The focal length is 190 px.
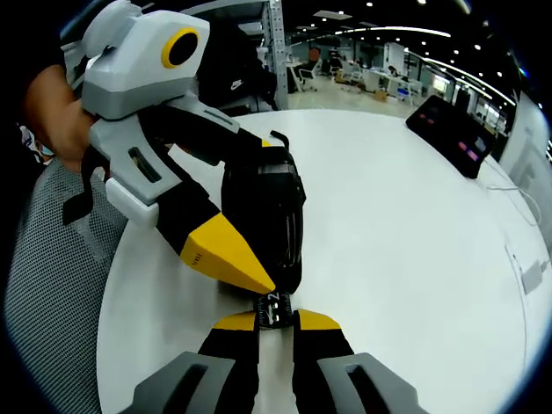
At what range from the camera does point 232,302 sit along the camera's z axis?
13.5cm

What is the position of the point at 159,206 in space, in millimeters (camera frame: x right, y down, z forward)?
(-55, -1, 76)

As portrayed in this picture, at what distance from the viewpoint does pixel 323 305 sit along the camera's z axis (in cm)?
12.6

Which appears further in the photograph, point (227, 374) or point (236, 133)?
point (236, 133)

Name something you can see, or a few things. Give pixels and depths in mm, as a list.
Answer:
- blade [276,308]: 112 mm

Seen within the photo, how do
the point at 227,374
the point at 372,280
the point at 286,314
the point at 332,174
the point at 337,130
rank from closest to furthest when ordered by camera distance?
the point at 227,374 → the point at 286,314 → the point at 372,280 → the point at 332,174 → the point at 337,130

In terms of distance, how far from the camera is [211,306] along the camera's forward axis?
0.435 ft

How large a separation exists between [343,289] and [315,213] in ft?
0.27

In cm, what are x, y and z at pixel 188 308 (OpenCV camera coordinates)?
(-7.6, 8.6, 13.0)

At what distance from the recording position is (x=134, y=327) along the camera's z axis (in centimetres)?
11.1

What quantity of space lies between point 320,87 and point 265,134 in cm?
376.5

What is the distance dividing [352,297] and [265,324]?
72 millimetres

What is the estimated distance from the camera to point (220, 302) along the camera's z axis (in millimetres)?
135

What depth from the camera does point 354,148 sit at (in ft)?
0.88

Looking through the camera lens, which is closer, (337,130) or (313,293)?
(313,293)

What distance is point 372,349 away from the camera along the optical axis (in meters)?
0.10

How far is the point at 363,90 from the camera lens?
10.206 feet

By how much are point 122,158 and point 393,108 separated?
3.63m
